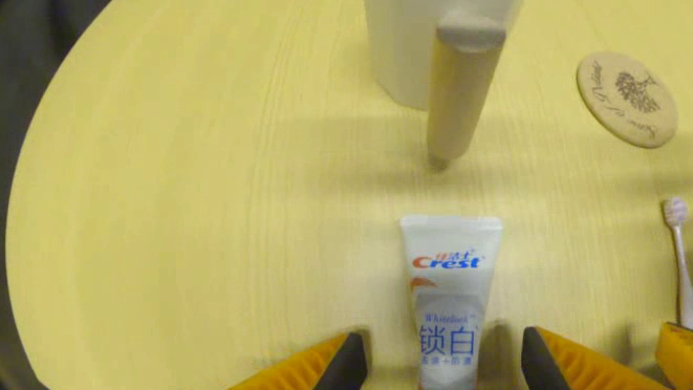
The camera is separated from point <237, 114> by 9 in.
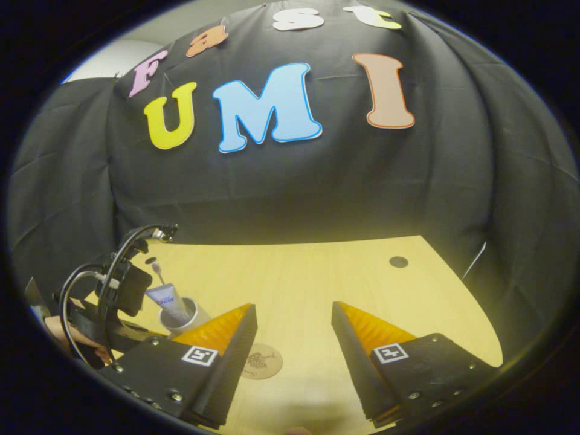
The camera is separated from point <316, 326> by 12 in.
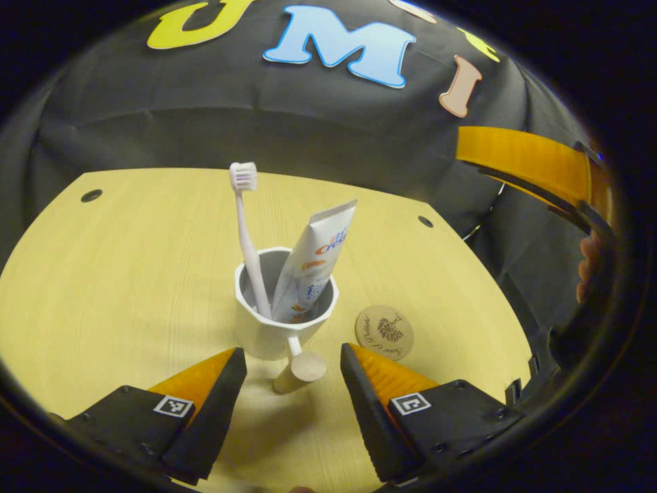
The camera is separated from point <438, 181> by 27 in.
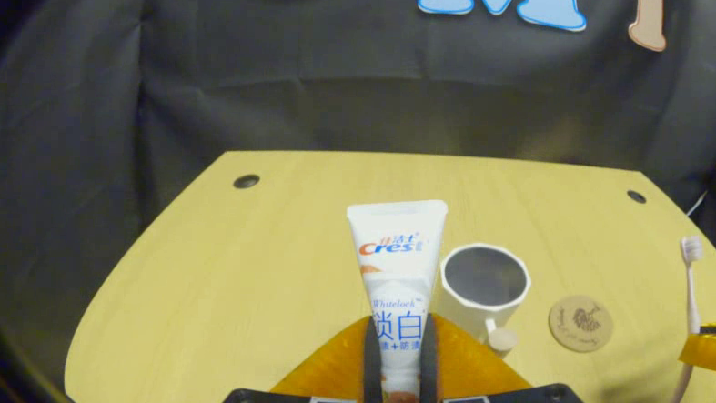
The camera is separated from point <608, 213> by 17 in.
